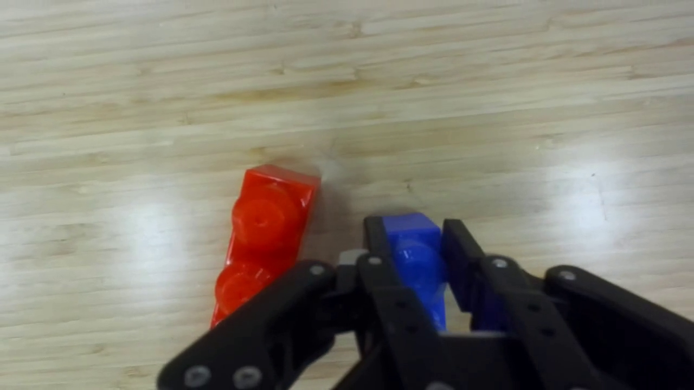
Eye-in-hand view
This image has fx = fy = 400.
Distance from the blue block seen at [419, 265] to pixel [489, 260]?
About 34 millimetres

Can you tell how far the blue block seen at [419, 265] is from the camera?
About 157 millimetres

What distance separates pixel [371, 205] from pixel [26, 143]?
About 184 millimetres

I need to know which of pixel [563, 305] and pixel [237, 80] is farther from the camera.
Pixel [237, 80]

